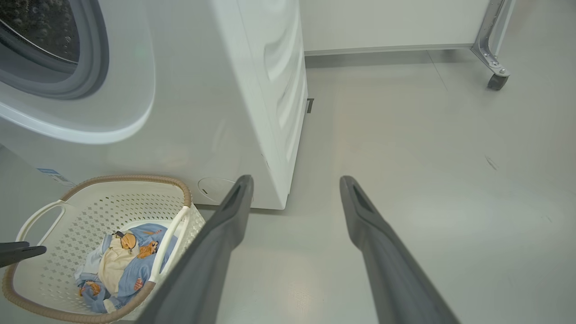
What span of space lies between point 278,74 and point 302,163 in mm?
245

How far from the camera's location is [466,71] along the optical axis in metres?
0.723

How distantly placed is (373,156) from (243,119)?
0.376 meters

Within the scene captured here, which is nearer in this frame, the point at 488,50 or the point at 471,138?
the point at 471,138

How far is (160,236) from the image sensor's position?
44.4 centimetres

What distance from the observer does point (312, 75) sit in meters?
0.840

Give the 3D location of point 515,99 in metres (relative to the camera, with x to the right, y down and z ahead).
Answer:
(0.653, -0.171, 0.600)

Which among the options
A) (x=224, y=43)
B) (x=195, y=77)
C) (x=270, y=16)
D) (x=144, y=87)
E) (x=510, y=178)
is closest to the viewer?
(x=224, y=43)

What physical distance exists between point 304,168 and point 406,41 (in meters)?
0.571

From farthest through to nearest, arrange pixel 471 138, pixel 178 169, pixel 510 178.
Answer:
pixel 471 138 > pixel 510 178 > pixel 178 169

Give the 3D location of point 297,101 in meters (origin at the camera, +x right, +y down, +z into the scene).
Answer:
(0.026, -0.141, 0.535)

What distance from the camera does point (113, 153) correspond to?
371 mm

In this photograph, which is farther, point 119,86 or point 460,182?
point 460,182

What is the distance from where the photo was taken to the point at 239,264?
0.409 m

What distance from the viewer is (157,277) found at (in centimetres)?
27.8

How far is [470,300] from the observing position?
1.051 feet

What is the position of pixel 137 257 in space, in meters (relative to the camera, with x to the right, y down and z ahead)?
(-0.279, 0.184, 0.409)

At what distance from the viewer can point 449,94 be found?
65.4 cm

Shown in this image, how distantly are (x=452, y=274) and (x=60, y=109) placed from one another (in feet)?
2.229

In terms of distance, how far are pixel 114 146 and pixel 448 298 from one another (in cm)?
57.7

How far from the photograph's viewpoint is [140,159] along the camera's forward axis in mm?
371

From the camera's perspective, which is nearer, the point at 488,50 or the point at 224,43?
the point at 224,43

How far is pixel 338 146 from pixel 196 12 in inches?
17.72
